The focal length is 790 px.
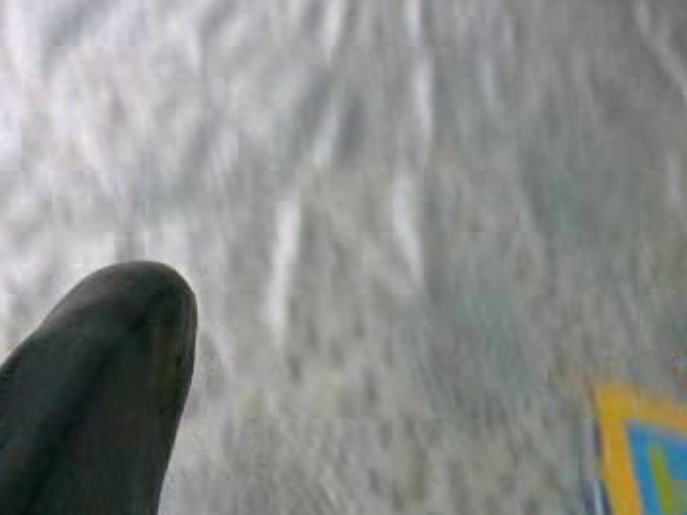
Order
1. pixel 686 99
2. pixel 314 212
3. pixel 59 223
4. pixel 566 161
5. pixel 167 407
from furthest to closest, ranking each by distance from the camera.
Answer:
pixel 686 99 → pixel 566 161 → pixel 314 212 → pixel 59 223 → pixel 167 407

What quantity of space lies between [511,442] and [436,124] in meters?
0.219

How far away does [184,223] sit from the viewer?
0.340 meters

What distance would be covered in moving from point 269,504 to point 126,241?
124mm

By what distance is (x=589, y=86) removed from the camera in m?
0.585

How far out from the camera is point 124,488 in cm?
8.1

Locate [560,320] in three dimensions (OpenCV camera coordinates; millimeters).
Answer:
(106, 31, 377)

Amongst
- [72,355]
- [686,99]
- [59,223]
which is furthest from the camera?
[686,99]

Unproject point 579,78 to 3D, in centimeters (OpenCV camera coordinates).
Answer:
(18.0, -13.7, 58.7)

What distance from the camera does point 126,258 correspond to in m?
0.316

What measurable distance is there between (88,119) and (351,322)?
15.4 centimetres

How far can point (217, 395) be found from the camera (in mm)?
285

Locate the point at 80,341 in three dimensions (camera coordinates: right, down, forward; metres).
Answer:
(-0.026, 0.008, 0.079)

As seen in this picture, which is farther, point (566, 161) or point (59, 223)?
point (566, 161)

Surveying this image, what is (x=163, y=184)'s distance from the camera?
0.353 m

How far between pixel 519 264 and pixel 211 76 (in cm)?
19.0

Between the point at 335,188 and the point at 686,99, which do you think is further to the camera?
the point at 686,99

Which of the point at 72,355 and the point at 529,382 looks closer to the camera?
the point at 72,355

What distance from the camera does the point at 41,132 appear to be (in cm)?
35.1

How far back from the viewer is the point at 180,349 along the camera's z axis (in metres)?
0.102

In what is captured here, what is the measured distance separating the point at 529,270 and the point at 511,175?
3.24 inches

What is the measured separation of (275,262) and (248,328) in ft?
0.132

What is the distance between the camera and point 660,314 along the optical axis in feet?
1.349
